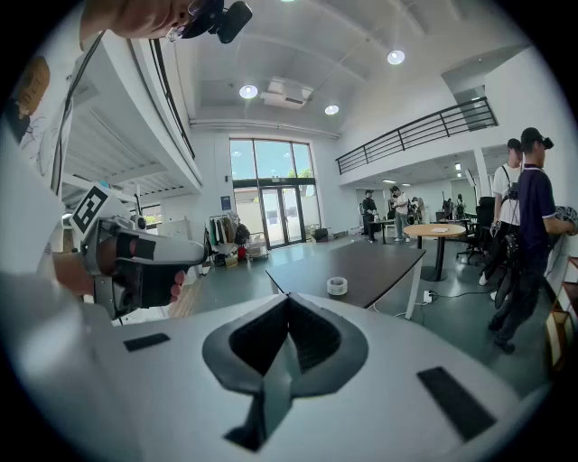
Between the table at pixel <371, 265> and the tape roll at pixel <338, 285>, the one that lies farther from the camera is the table.
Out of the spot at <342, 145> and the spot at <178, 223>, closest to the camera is the spot at <178, 223>.
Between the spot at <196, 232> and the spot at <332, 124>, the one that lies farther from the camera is the spot at <332, 124>.
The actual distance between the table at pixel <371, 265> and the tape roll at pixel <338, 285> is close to 0.43 m.
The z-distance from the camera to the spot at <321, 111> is 4.86 m.
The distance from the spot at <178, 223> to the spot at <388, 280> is 4.75 m.
